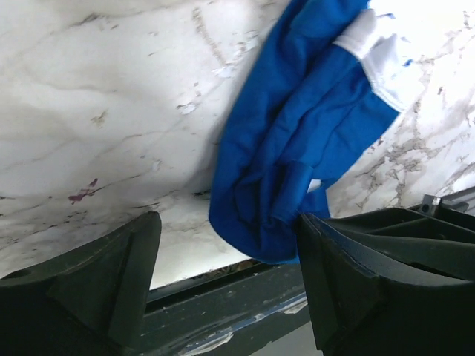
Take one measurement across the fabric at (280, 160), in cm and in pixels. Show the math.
Real span ≈ 13.0 cm
Endpoints: (228, 241), (375, 15)
Span in the image = √((375 − 228)² + (241 − 15)²) = 270 px
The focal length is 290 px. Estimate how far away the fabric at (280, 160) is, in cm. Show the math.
Depth = focal length × real span ÷ span in the image = 290 × 13.0 ÷ 270 = 14.0 cm
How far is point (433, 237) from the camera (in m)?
0.177
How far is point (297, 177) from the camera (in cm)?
14.6
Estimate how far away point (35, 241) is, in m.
0.124
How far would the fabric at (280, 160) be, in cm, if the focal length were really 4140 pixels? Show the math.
Depth = focal length × real span ÷ span in the image = 4140 × 13.0 ÷ 270 = 199.3 cm
